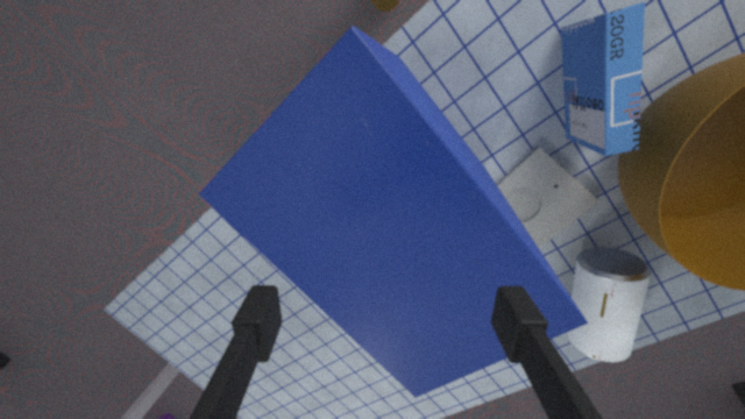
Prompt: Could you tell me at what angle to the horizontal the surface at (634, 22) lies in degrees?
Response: 0

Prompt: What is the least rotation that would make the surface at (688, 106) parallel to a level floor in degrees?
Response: 86

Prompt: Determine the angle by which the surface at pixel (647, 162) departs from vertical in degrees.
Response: 4

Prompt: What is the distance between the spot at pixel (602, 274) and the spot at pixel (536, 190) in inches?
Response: 4.3

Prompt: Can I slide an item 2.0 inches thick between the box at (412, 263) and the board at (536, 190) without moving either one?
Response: no

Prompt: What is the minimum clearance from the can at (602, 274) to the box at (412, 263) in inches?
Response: 5.9

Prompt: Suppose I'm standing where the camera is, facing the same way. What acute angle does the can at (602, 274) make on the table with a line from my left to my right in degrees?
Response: 82

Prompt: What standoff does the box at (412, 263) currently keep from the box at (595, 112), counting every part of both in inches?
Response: 3.4

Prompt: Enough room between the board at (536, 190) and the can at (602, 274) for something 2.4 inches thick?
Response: no

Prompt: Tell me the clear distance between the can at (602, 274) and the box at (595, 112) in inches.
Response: 5.4

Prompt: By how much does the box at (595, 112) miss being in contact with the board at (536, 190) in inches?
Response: 0.9

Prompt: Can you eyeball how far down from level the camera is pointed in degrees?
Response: 65

